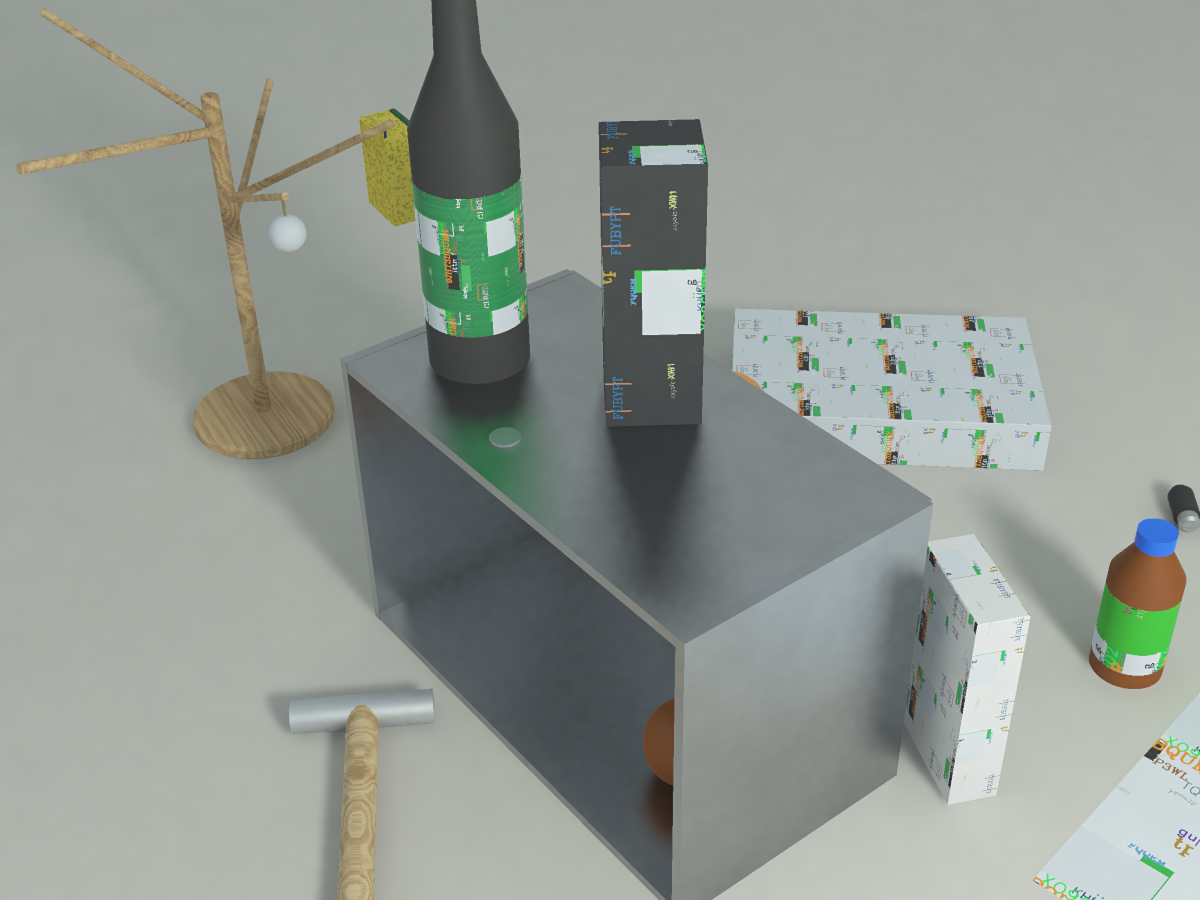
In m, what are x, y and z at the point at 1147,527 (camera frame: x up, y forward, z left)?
(-0.059, 1.201, -0.415)

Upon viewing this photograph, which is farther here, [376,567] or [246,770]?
[376,567]

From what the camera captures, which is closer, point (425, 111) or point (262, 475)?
point (425, 111)

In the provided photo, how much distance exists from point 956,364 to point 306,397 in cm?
64.3

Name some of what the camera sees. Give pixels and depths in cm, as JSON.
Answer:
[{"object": "coin", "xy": [504, 437], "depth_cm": 110.1}, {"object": "box", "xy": [904, 383], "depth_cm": 151.8}]

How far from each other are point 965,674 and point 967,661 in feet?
0.04

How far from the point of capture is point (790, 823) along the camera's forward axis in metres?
1.12

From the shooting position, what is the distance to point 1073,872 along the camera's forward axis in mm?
1112

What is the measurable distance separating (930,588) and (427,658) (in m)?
0.41

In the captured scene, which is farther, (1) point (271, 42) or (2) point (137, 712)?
(1) point (271, 42)

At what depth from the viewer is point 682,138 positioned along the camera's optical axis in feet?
3.37

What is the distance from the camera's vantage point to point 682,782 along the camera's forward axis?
3.288ft

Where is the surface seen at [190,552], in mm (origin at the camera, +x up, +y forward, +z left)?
(-91, 1414, 365)

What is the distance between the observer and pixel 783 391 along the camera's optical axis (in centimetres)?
151.1

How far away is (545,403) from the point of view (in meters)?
1.14

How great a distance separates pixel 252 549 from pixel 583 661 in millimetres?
337

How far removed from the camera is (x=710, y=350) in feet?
5.47

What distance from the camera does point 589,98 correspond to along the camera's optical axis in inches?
86.47
